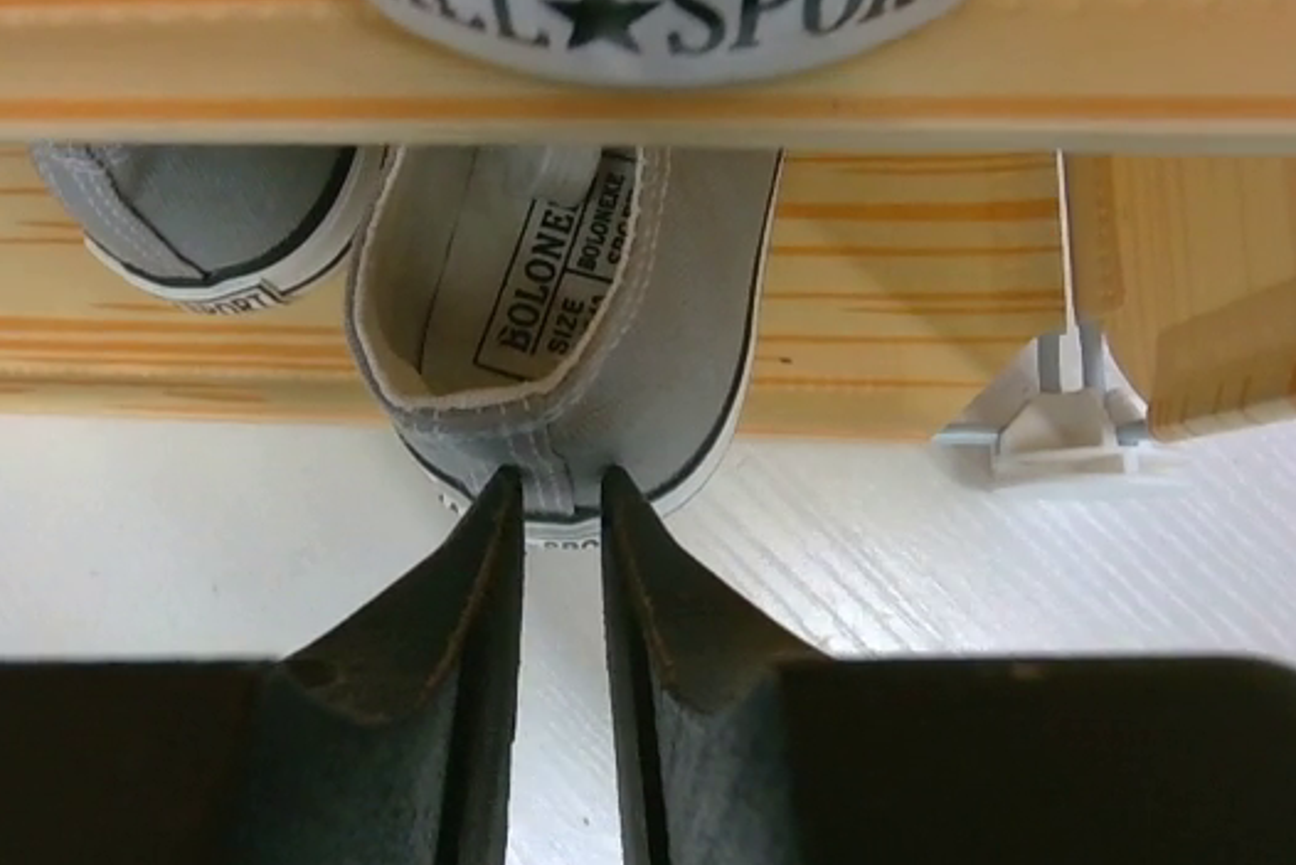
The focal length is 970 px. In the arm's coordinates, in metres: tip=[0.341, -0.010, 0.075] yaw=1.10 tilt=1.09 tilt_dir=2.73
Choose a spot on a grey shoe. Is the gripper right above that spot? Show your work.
Grey shoe: pixel (491, 311)
Where the gripper would land: (559, 491)
Offset right in the picture ≈ -0.010 m
Offset up in the picture ≈ 0.028 m
Picture right, in the arm's axes = (cos(yaw), sin(yaw)) = (cos(1.10), sin(1.10)) = (0.454, 0.891)
Picture up, in the arm's axes = (-sin(yaw), cos(yaw)) = (-0.891, 0.454)
Move = offset right × picture right + offset up × picture up = -0.010 × (0.454, 0.891) + 0.028 × (-0.891, 0.454) = (-0.029, 0.004) m
Goal = tip + move = (0.341, -0.010) + (-0.029, 0.004) = (0.312, -0.006) m
Distance to move = √((-0.029)² + 0.004²) = 0.029 m
Lined up (within 0.02 m)? 0.029 ≥ 0.02, so no
